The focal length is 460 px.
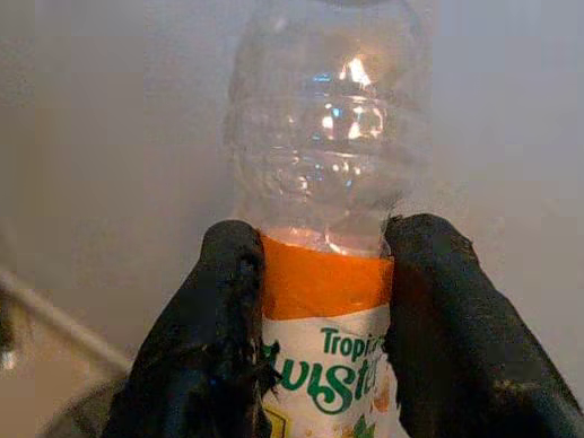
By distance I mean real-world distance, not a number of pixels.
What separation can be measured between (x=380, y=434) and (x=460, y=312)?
0.04m

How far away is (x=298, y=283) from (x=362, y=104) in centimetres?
3.6

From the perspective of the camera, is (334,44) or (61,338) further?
(61,338)

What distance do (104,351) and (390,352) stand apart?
2.426 feet

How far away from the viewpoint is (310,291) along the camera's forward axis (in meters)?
0.09

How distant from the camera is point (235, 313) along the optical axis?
7.4cm

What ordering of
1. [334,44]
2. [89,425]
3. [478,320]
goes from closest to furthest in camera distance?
[478,320], [334,44], [89,425]

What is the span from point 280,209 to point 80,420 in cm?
76.5

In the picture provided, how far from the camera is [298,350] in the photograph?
0.09 meters

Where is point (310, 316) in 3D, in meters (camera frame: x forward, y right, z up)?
(0.086, 0.003, -0.018)

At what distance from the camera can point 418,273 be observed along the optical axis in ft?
0.26

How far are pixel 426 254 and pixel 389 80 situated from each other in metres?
0.03

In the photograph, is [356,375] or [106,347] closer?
[356,375]

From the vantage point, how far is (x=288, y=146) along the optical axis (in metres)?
0.09

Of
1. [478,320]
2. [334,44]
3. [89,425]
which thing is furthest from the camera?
[89,425]

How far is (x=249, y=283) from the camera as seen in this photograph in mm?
82

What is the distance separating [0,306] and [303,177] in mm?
859

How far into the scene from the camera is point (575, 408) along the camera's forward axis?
59mm

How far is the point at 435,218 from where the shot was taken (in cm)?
9.3

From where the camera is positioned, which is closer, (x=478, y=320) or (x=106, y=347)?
(x=478, y=320)

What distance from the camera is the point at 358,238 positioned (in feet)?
0.29

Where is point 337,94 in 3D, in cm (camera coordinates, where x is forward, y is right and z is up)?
(8.5, 0.9, 2.4)

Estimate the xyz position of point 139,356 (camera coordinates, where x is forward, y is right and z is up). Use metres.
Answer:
(0.068, -0.022, -0.020)
